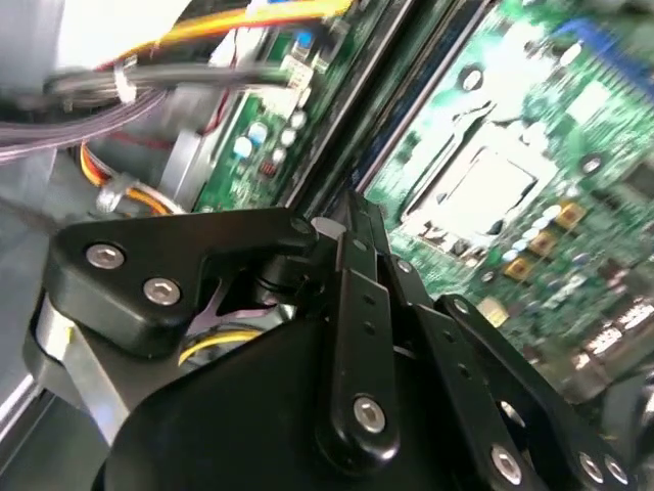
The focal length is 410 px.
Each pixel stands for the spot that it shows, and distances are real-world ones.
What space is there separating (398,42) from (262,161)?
0.255 feet

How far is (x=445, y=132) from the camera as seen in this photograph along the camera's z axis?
0.187 metres

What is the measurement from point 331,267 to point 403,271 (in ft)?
0.084

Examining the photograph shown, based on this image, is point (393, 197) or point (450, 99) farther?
point (393, 197)

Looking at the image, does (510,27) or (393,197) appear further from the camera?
(393,197)

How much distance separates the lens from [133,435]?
0.054 m

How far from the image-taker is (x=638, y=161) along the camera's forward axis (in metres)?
0.193

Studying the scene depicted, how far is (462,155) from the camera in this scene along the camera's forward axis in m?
0.188

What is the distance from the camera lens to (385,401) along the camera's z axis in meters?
0.069

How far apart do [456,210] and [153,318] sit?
16.5 cm

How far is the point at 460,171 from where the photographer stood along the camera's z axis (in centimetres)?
19.2

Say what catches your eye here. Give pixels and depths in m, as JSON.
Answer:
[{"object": "processor socket", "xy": [475, 195], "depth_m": 0.197}]

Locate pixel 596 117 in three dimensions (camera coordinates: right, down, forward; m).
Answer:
(0.124, -0.057, 0.183)

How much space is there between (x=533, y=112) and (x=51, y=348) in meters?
0.198

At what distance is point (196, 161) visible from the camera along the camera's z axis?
0.203 meters

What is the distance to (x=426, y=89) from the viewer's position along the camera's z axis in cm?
17.5

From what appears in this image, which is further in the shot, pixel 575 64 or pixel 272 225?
pixel 575 64

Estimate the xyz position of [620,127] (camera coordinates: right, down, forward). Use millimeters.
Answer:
(137, -53, 186)
